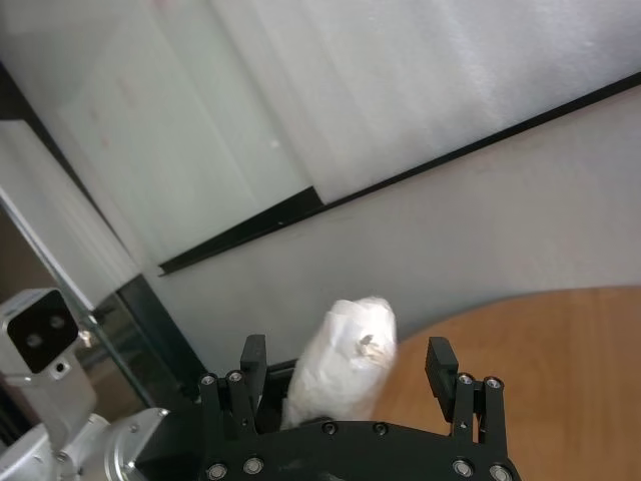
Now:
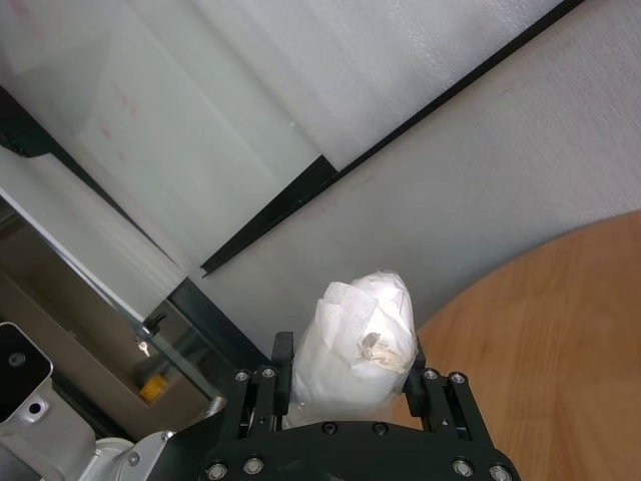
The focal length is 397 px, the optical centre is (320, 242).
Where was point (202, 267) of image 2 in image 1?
[161, 266]
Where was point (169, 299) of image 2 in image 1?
[118, 292]
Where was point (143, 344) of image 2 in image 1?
[85, 333]
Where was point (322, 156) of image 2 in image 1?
[311, 188]
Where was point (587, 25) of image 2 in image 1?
[553, 136]
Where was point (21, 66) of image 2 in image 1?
[18, 30]
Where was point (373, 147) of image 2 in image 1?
[361, 191]
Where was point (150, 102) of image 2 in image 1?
[152, 99]
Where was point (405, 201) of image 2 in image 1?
[379, 243]
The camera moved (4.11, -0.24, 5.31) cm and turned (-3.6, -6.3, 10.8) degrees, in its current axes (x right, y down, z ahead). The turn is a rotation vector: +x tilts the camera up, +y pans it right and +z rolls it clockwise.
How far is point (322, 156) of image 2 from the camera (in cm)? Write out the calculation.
In image 1: (311, 188)
Lens distortion: small
Corrected for the turn = (311, 188) rotated by (3.6, 6.3, -10.8) degrees = (342, 161)
Disparity in x = 342 - 322 = 20 px
Pixels from centre = 342 - 320 = 22 px
Depth = (focal length × move right - pixels from centre × move ahead) / disparity = (397 × 4.11 - 22 × 5.31) / 20 = (1631.67 - 116.82) / 20 = 1514.85 / 20 = 75.7 cm
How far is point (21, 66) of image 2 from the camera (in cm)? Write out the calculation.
In image 1: (18, 30)
Lens distortion: small
Corrected for the turn = (18, 30) rotated by (3.6, 6.3, -10.8) degrees = (40, 70)
Disparity in x = 40 - 21 = 19 px
Pixels from centre = 40 - 320 = -280 px
Depth = (focal length × move right - pixels from centre × move ahead) / disparity = (397 × 4.11 - (-280) × 5.31) / 19 = (1631.67 - (-1486.8)) / 19 = 3118.47 / 19 = 164.1 cm
